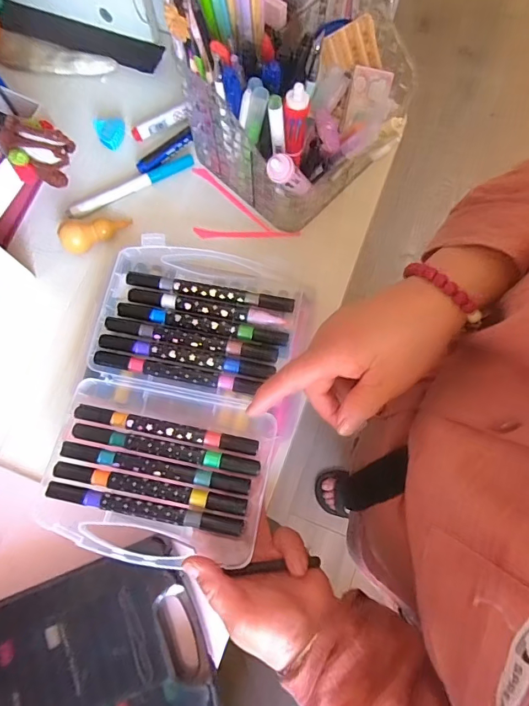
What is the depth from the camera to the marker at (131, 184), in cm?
43.8
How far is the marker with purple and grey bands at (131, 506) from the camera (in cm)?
32.5
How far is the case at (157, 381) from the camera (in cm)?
35.5
